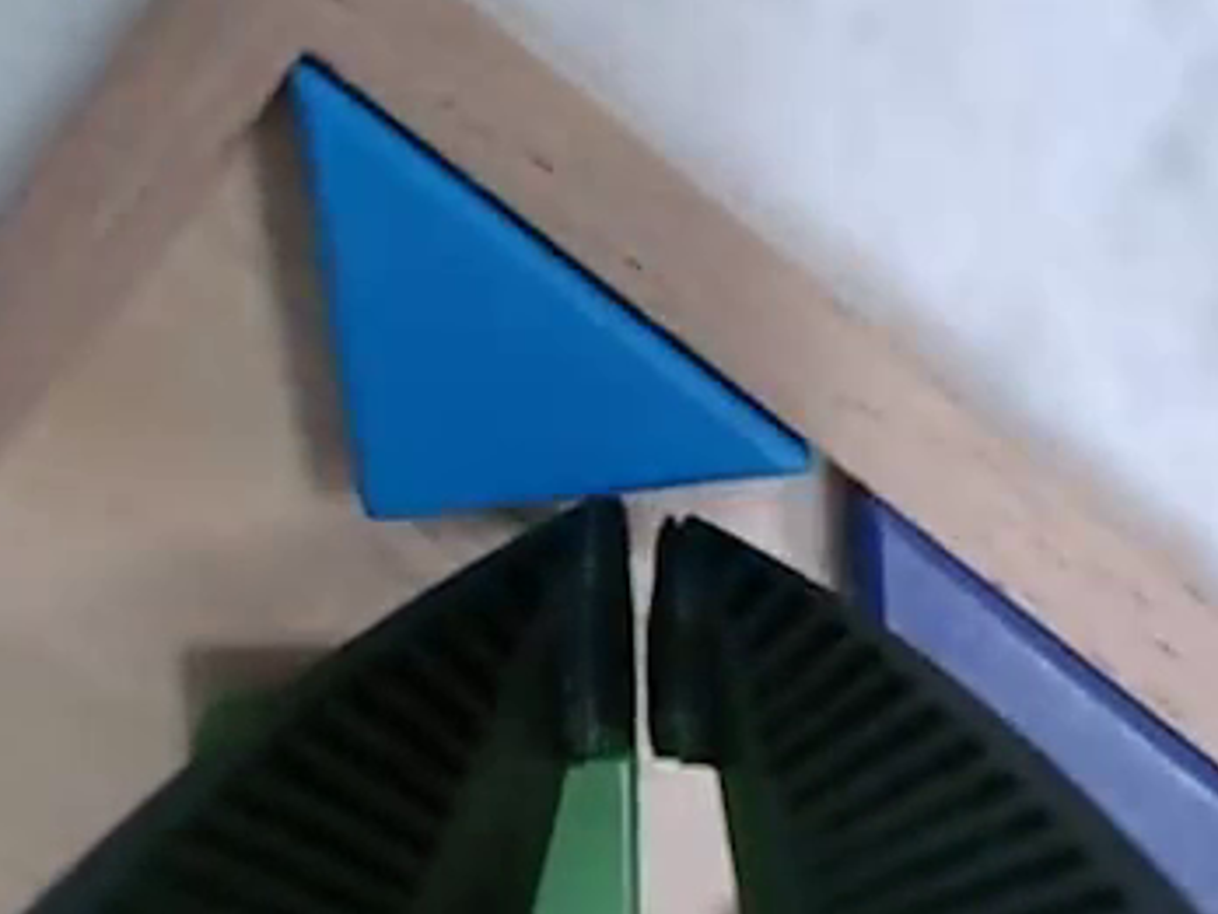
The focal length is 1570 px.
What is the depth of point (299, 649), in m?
0.13
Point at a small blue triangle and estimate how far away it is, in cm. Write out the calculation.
Location: (505, 379)
Opposite edges: (365, 503), (559, 255)
Size in the image = sqrt((559 - 365)**2 + (503 - 255)**2) = 315 px
Actual size ~ 2.3 cm
Depth = focal length * actual size / size in the image = 1570 * 2.3 / 315 = 11.5 cm
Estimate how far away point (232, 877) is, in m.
0.09
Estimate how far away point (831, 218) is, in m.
0.12
